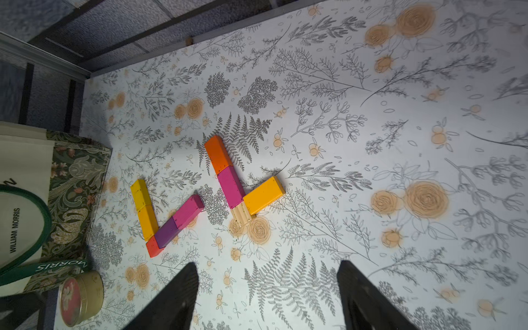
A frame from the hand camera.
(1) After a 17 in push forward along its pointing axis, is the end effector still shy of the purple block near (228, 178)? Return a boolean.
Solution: False
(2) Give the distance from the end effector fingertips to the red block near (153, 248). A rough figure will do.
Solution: 14 in.
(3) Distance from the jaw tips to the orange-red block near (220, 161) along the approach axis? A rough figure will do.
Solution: 9 in.
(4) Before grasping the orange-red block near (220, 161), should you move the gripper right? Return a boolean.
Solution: False
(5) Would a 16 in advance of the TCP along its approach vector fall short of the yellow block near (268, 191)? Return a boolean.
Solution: False
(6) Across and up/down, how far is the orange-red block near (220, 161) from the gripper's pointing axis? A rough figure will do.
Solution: Left by 3 in; down by 2 in.
